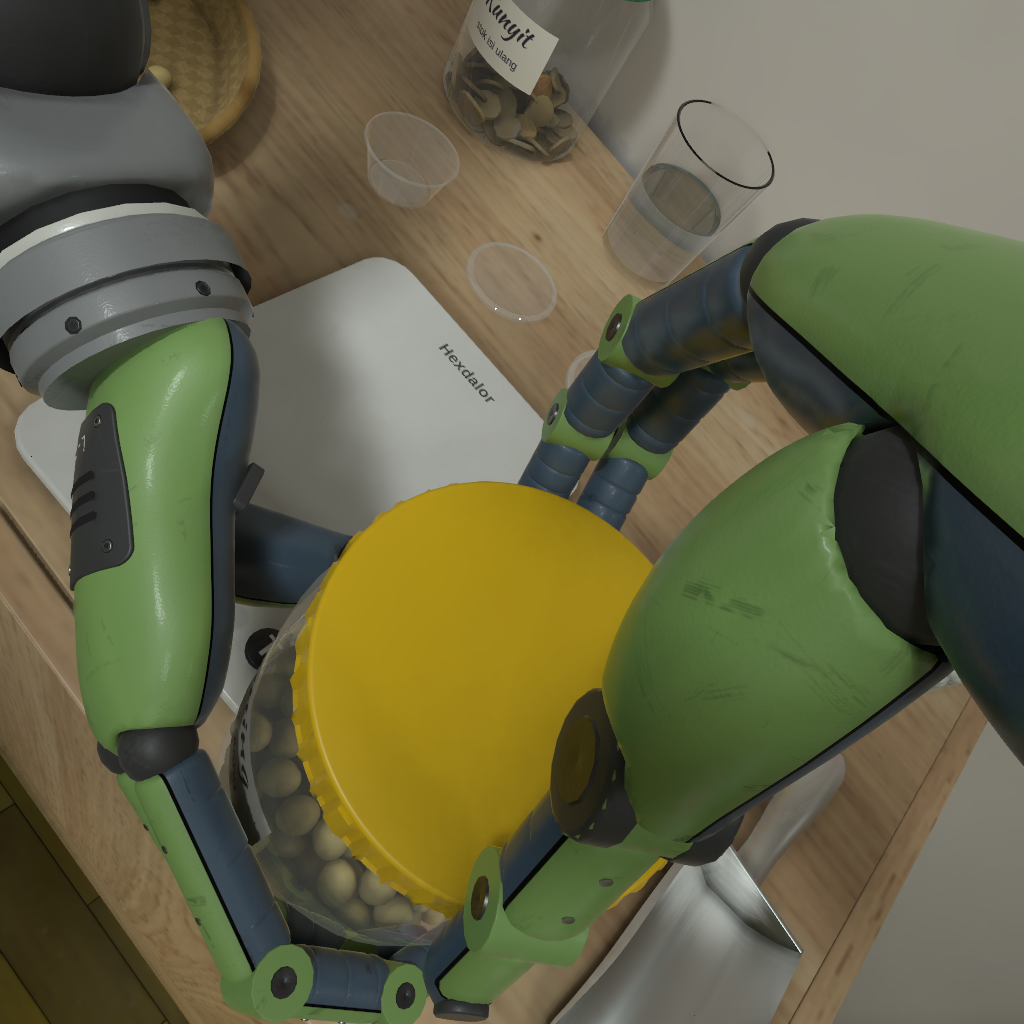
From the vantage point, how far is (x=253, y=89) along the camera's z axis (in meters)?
0.453

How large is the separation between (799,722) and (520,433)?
35.7cm

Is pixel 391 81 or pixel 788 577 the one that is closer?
pixel 788 577

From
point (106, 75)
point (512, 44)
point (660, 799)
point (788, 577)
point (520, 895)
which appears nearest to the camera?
point (788, 577)

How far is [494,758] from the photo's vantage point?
0.169m

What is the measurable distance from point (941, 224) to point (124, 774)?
20.7cm

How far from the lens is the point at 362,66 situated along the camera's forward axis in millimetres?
541

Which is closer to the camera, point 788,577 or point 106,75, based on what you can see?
point 788,577

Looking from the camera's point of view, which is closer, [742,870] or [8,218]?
[8,218]

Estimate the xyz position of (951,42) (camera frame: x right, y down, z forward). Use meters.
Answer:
(0.247, -0.264, 0.461)

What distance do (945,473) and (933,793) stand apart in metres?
0.481

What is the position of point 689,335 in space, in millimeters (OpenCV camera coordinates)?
(32, -32, 147)

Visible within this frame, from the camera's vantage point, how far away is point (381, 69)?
0.548 m

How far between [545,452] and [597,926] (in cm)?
24.7

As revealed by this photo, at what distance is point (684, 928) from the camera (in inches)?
14.51

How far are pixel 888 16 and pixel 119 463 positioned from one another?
50.3 centimetres

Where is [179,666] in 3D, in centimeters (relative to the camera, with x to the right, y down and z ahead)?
(-7.5, 3.5, 18.6)

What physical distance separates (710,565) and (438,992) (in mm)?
111

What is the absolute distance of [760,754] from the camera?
0.295ft

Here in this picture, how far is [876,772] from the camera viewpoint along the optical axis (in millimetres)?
460

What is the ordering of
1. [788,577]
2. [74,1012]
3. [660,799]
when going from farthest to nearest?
[74,1012] → [660,799] → [788,577]

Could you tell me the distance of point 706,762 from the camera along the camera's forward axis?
0.308 feet

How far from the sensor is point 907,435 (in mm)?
78
